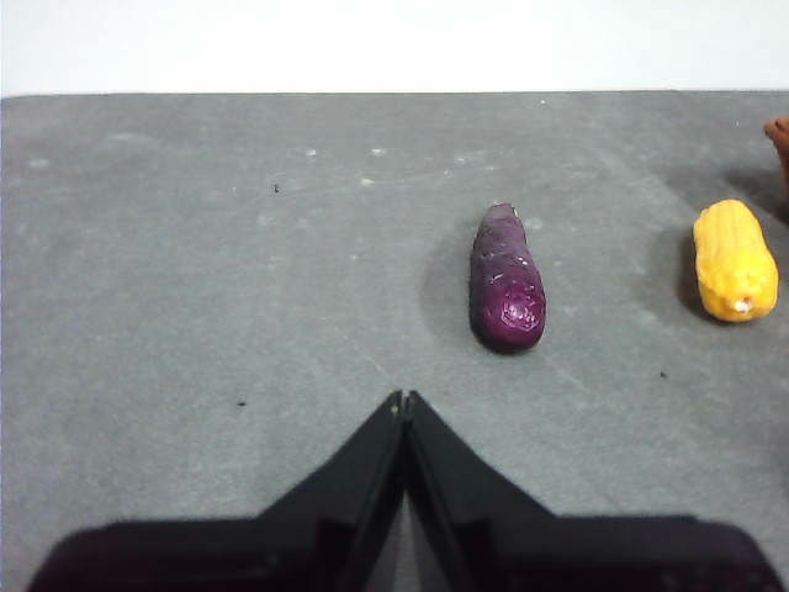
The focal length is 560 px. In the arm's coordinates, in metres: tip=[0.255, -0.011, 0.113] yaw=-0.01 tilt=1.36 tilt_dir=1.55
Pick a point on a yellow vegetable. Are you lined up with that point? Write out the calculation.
Yellow vegetable: at (735, 264)
Going straight down, the gripper lands: below the picture
Gap right in the picture ≈ 0.192 m
Gap up in the picture ≈ 0.185 m
Picture right, in the arm's axes = (cos(yaw), sin(yaw)) = (cos(-0.01), sin(-0.01)) = (1.000, -0.010)
Picture up, in the arm's axes = (-sin(yaw), cos(yaw)) = (0.010, 1.000)
Move = gap right × picture right + gap up × picture up = 0.192 × (1.000, -0.010) + 0.185 × (0.010, 1.000) = (0.194, 0.183) m
Target = tip + move = (0.255, -0.011) + (0.194, 0.183) = (0.449, 0.172) m
Length of the move = √(0.194² + 0.183²) = 0.267 m
Lined up (within 0.02 m)? 0.267 ≥ 0.02, so no
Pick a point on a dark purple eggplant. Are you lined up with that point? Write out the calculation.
Dark purple eggplant: at (506, 286)
Going straight down, the gripper lands: below the picture
Gap right in the picture ≈ 0.057 m
Gap up in the picture ≈ 0.159 m
Picture right, in the arm's axes = (cos(yaw), sin(yaw)) = (cos(-0.01), sin(-0.01)) = (1.000, -0.010)
Picture up, in the arm's axes = (-sin(yaw), cos(yaw)) = (0.010, 1.000)
Move = gap right × picture right + gap up × picture up = 0.057 × (1.000, -0.010) + 0.159 × (0.010, 1.000) = (0.059, 0.158) m
Target = tip + move = (0.255, -0.011) + (0.059, 0.158) = (0.314, 0.147) m
Length of the move = √(0.059² + 0.158²) = 0.169 m
Lined up (within 0.02 m)? 0.169 ≥ 0.02, so no
